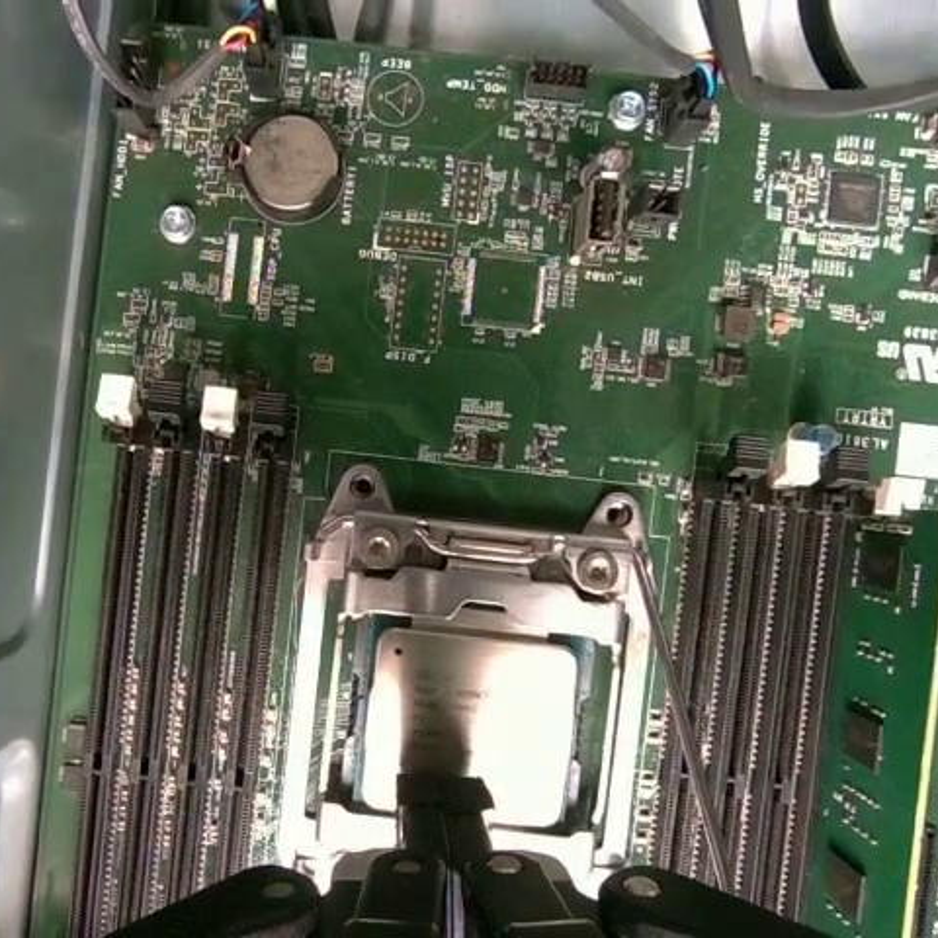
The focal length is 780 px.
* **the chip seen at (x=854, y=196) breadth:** 12 millimeters
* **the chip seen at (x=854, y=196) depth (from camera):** 167 millimeters
